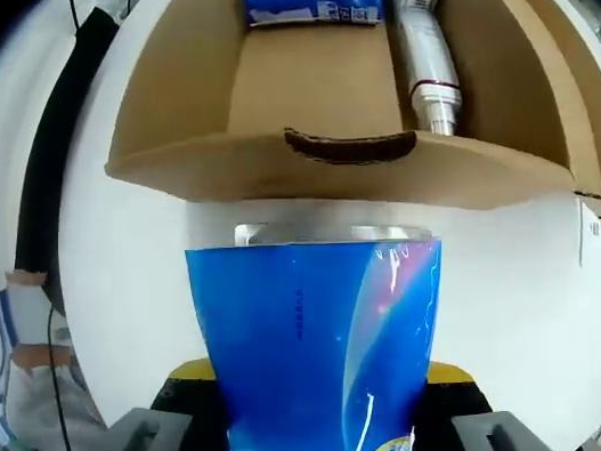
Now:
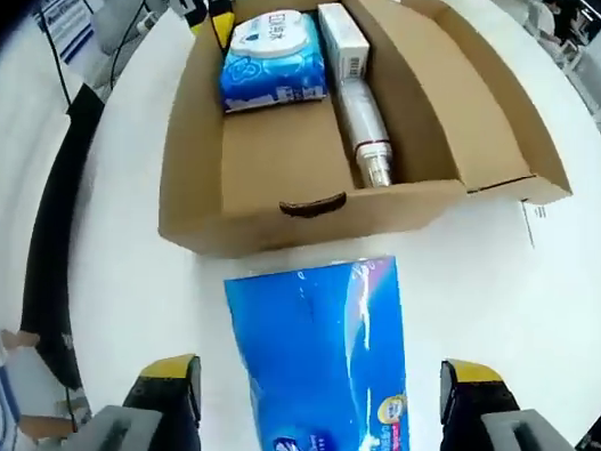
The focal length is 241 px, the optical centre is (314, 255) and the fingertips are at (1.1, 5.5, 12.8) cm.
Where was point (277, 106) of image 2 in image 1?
[316, 25]
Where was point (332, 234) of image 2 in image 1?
[369, 191]
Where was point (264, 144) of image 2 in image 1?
[292, 64]
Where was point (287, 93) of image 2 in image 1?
[331, 9]
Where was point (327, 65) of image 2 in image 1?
out of view
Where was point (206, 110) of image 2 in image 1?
[223, 19]
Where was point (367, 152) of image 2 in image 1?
[429, 94]
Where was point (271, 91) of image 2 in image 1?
[310, 5]
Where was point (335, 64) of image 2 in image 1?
out of view
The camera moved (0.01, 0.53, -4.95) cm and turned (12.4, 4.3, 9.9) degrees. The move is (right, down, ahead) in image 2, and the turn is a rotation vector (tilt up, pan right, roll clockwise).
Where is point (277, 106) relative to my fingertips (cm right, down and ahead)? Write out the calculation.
Same point in image 1: (316, 25)
Lens distortion: too large to triangulate
Estimated depth ≈ 20.2 cm
Right of the camera ≈ -3.6 cm
Down from the camera ≈ -14.6 cm
Offset = (right, down, depth) - fingertips = (-3.6, -14.6, 20.2) - (1.1, 5.5, 12.8) = (-4.7, -20.1, 7.4) cm
Between the fingers? no
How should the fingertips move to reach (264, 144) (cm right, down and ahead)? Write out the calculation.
Same point in image 1: (292, 64)
Lens distortion: too large to triangulate
Estimated depth ≈ 19.6 cm
Right of the camera ≈ -4.5 cm
Down from the camera ≈ -9.9 cm
Offset = (right, down, depth) - fingertips = (-4.5, -9.9, 19.6) - (1.1, 5.5, 12.8) = (-5.6, -15.4, 6.8) cm
Between the fingers? no
